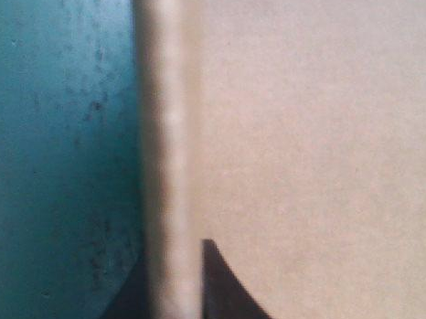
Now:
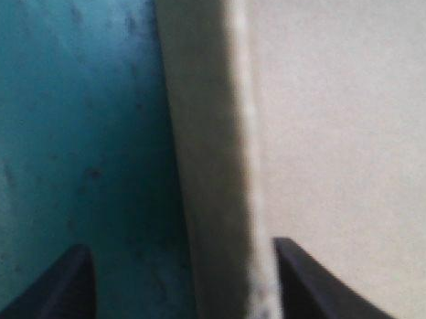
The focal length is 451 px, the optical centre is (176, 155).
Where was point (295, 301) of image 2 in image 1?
on the gripper
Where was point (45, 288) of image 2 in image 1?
on the gripper
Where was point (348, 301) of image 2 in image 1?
on the gripper
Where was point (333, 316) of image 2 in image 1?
on the gripper
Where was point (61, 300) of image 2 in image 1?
on the gripper
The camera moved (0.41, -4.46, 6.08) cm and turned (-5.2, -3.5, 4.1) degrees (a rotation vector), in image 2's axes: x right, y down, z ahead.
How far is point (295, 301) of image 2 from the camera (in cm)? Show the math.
In image 1: it moves with the camera, so can't triangulate
Depth by eye: about 9.6 cm
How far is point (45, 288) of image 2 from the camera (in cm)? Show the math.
In image 1: it moves with the camera, so can't triangulate
Depth by eye: about 9.3 cm
